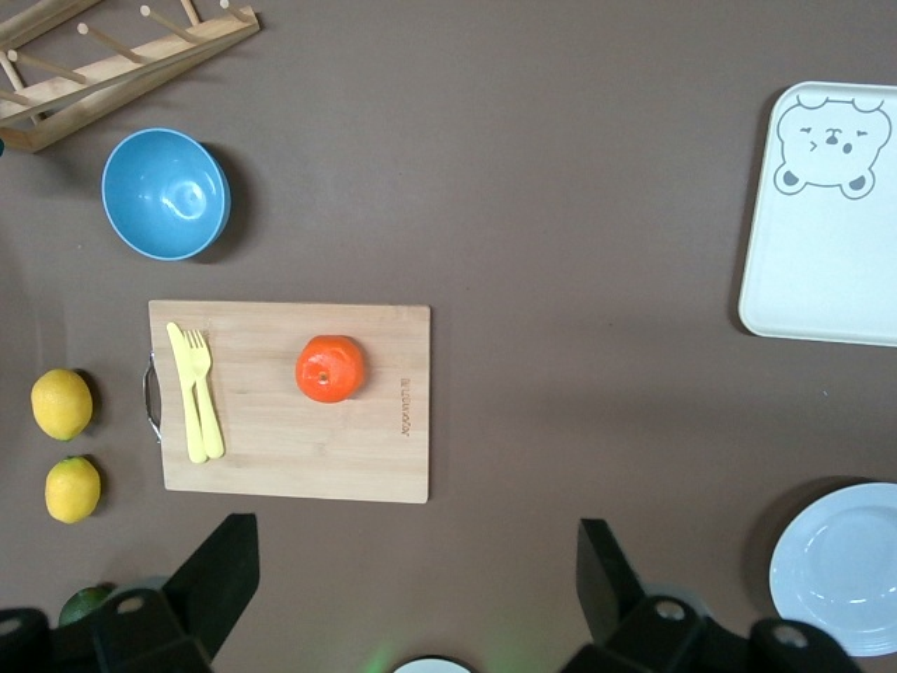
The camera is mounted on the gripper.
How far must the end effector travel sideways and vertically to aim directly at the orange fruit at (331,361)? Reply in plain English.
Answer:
Centering the claw on the orange fruit at (331,361) means moving it 0.118 m to the left and 0.007 m up.
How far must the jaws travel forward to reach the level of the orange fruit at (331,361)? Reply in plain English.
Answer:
The remaining forward travel before the fingers are even with the orange fruit at (331,361) is 0.410 m.
